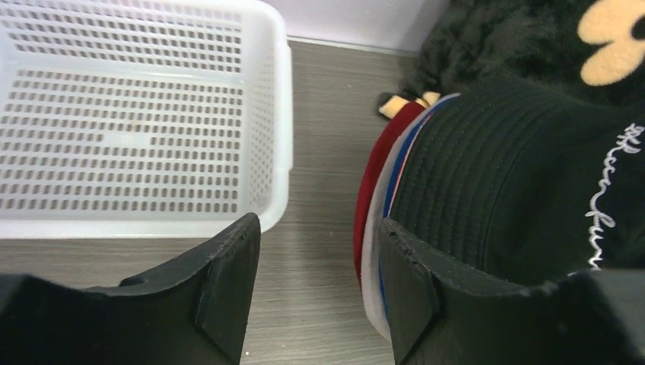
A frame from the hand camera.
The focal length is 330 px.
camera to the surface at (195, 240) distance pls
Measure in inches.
Estimated at 14in.
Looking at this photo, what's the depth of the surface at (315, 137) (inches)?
I'd say 17in.
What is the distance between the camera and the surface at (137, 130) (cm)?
39cm or so.
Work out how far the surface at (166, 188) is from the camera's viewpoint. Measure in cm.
That's 37cm.
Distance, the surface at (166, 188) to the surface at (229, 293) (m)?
Close to 0.31m.
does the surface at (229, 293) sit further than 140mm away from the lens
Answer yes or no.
no
